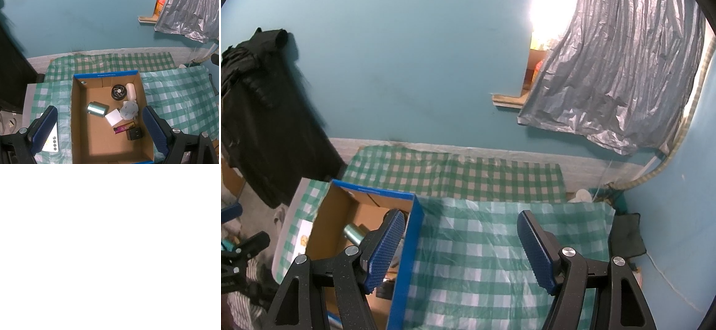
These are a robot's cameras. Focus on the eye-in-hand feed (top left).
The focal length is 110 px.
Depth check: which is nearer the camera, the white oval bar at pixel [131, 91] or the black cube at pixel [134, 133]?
black cube
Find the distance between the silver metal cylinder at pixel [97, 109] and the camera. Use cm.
38.7
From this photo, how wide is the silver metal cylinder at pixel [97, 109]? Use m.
0.048
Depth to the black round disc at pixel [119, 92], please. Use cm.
43.1
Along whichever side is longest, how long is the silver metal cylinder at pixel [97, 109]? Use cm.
7.1
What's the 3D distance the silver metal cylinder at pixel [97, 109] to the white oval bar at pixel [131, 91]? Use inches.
5.7
